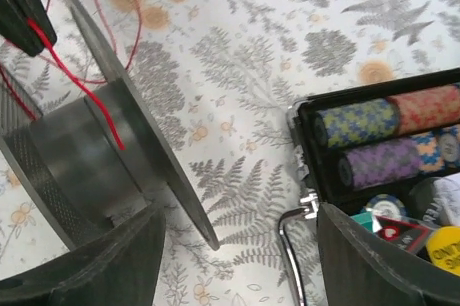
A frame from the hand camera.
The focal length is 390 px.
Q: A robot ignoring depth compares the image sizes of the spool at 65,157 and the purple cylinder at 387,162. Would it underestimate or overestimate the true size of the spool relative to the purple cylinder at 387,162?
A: Overestimate
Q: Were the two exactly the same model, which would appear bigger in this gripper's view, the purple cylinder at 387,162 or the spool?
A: The spool
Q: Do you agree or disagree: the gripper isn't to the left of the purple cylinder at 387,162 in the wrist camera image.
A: Disagree
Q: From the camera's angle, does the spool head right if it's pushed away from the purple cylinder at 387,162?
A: No
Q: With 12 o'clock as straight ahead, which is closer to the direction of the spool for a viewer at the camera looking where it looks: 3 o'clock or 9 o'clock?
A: 9 o'clock
